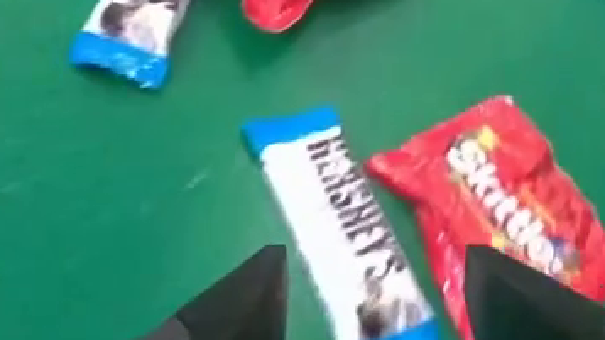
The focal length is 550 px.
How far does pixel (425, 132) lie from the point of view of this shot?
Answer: Approximately 20.1 cm.
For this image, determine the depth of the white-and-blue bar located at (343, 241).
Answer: It's about 18.0 cm away.
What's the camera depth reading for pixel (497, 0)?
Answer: The depth is 23.5 cm.
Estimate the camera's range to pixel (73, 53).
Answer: About 19.2 cm.
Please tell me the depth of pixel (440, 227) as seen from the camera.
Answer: Depth: 18.5 cm.
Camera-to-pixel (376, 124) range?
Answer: About 20.3 cm.
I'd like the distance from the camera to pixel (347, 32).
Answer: The depth is 21.7 cm.
